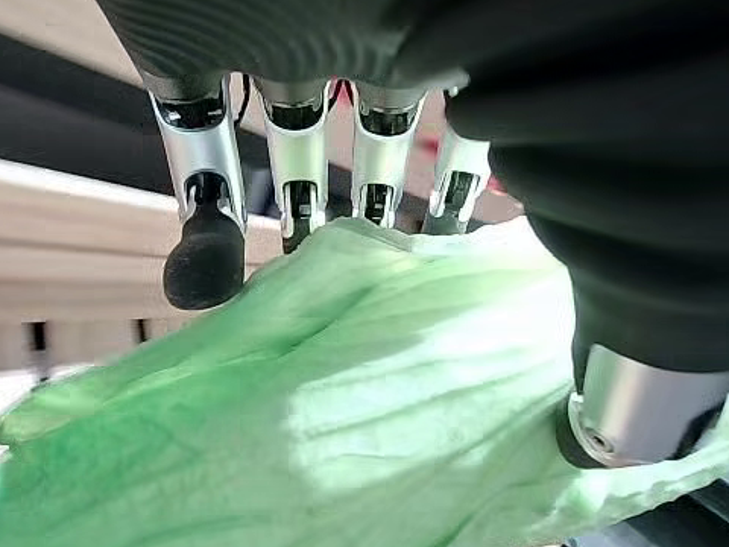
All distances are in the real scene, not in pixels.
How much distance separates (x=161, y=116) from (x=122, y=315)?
1.036ft

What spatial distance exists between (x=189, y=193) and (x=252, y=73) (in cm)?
4.6

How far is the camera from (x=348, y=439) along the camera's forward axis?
0.11 m

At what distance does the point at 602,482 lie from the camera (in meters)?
0.11

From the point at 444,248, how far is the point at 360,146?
4.3cm

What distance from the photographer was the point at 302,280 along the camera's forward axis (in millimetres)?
121

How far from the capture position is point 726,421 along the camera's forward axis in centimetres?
12.3

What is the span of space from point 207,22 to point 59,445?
105 mm

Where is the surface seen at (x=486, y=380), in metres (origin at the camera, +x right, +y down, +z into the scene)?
(0.030, 0.026, 0.115)

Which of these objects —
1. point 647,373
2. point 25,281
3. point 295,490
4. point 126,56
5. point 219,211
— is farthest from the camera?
point 25,281

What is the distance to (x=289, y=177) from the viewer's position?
0.15 meters

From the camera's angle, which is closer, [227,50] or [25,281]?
[227,50]

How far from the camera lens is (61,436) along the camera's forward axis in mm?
119

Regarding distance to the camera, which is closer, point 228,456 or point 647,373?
point 647,373

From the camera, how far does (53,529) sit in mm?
100

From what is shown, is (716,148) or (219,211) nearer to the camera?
(716,148)

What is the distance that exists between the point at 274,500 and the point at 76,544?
0.04 meters

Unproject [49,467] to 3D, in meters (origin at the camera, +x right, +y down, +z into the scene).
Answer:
(-0.076, 0.047, 0.110)

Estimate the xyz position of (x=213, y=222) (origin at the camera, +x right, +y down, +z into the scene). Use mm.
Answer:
(-38, -13, 122)

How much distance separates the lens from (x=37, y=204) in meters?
0.26

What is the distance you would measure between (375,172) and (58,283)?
302 mm

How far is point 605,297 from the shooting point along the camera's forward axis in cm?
6.9

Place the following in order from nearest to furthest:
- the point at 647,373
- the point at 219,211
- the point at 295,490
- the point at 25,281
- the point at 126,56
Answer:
the point at 647,373 < the point at 295,490 < the point at 219,211 < the point at 126,56 < the point at 25,281
